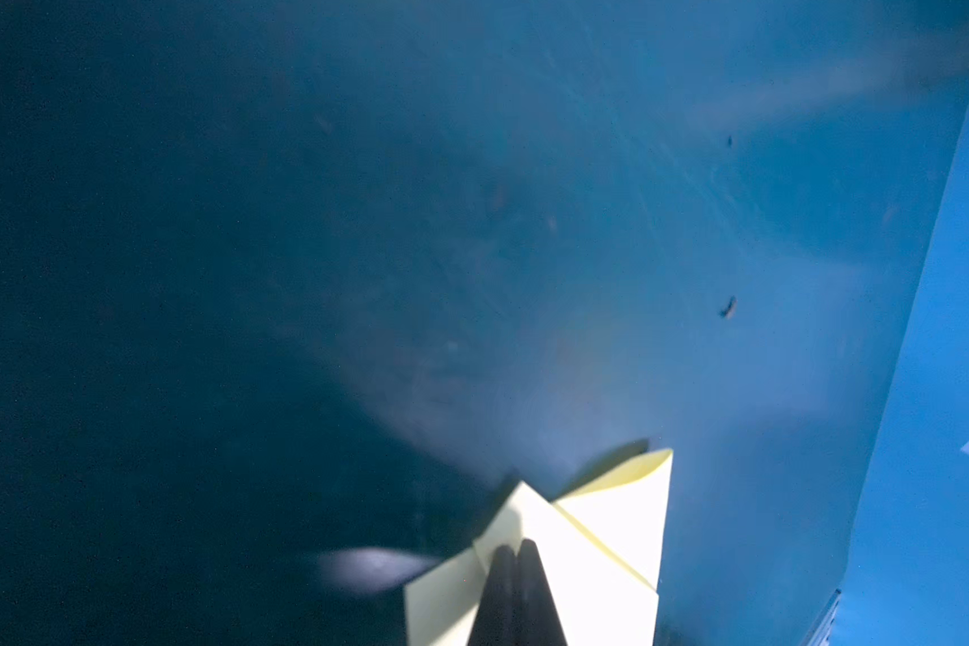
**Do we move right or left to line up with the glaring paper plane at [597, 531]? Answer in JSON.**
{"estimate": "right"}

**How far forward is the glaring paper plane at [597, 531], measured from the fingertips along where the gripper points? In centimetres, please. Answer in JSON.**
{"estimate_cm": 1.5}

